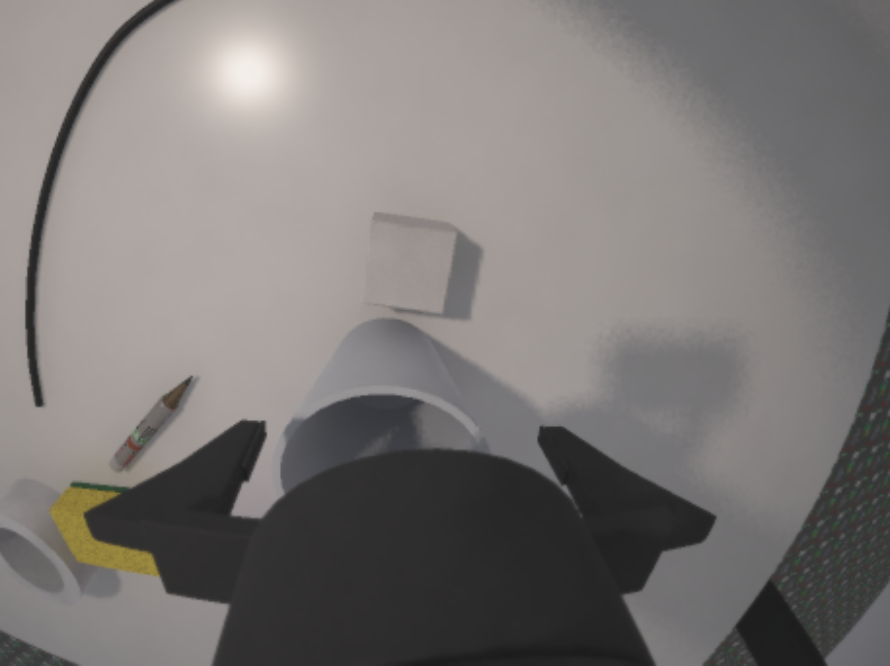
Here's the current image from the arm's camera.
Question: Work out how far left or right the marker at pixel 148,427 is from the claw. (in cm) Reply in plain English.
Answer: Taken left-right from the claw, the marker at pixel 148,427 is located 14.9 centimeters left.

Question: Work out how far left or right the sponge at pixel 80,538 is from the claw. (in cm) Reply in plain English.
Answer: Taken left-right from the claw, the sponge at pixel 80,538 is located 22.4 centimeters left.

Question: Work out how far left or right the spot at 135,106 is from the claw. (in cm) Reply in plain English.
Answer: Taken left-right from the claw, the spot at 135,106 is located 13.8 centimeters left.

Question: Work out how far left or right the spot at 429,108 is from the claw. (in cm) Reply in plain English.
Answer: Taken left-right from the claw, the spot at 429,108 is located 1.7 centimeters right.

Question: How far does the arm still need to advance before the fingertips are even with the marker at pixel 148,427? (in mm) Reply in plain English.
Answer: The gripper's remaining advance to be level with the marker at pixel 148,427 is 110 millimeters.

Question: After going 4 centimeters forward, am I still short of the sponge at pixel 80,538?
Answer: yep

